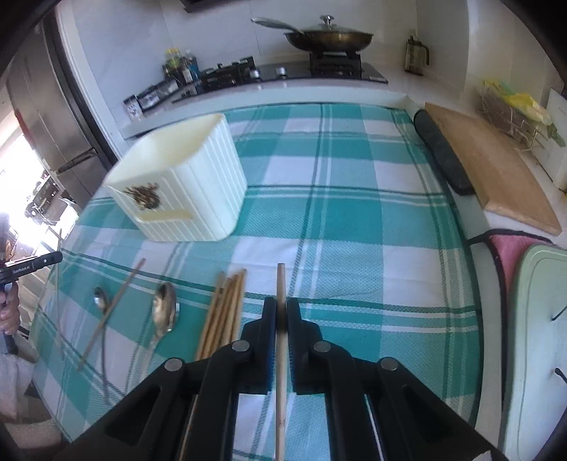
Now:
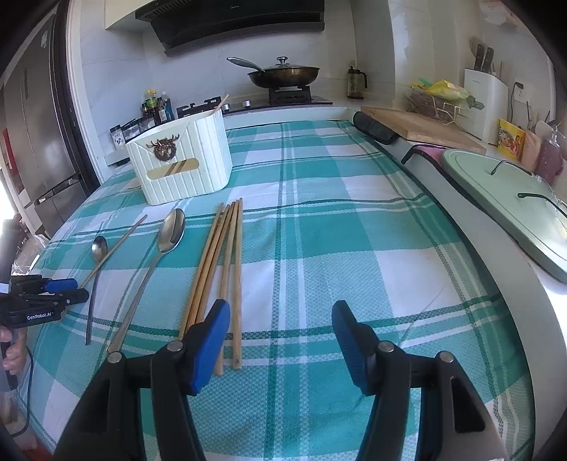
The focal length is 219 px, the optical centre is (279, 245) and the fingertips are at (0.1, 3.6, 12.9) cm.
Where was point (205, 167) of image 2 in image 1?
[200, 218]
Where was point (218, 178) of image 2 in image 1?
[220, 227]
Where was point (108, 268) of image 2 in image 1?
[112, 327]
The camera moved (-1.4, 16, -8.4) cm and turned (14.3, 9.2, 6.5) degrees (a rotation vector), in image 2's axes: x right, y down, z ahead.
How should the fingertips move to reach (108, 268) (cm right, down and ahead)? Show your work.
Same point in image 1: (112, 327)
Lens distortion: too large to triangulate
Depth ≈ 23.2 cm
Right of the camera ≈ -23.8 cm
Down from the camera ≈ 3.3 cm
From the fingertips = (right, down, depth) - fingertips = (-23.8, 3.3, 23.2) - (0.1, 3.6, 12.9) = (-23.9, -0.3, 10.3) cm
Between the fingers? no
